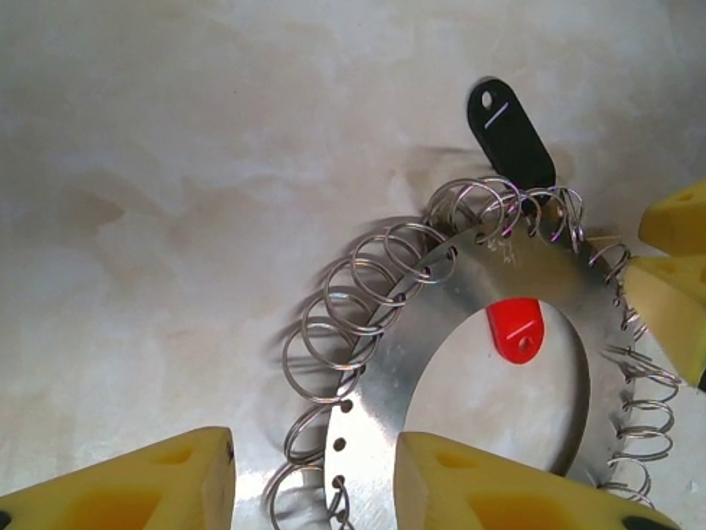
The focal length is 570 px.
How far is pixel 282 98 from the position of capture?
0.506 ft

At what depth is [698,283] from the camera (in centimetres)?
17.9

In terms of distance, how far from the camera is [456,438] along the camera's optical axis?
19.9 cm

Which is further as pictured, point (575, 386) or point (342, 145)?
point (575, 386)

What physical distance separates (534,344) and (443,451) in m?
0.134

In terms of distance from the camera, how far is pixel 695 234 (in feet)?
0.689

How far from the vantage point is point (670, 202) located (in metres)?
0.213

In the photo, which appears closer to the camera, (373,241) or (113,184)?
(113,184)

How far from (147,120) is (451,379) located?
126mm

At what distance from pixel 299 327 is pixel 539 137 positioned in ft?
0.360

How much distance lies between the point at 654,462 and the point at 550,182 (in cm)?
14.2

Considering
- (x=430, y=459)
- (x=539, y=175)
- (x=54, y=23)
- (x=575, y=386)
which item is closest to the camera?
(x=430, y=459)

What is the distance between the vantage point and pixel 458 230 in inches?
7.45

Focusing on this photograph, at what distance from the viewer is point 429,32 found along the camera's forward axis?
17.7cm

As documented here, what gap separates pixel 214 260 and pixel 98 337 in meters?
0.034

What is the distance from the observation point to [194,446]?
0.271ft

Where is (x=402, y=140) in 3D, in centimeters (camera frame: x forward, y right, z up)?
(17.6, 1.5, 3.8)

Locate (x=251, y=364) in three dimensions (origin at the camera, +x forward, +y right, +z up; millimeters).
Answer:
(157, -28, -28)

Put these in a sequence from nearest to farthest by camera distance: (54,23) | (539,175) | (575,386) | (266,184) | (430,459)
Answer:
(430,459) < (54,23) < (266,184) < (539,175) < (575,386)

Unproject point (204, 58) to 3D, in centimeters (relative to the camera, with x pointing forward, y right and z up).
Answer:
(14.2, -3.8, 5.3)

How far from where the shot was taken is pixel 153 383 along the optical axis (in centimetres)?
14.3
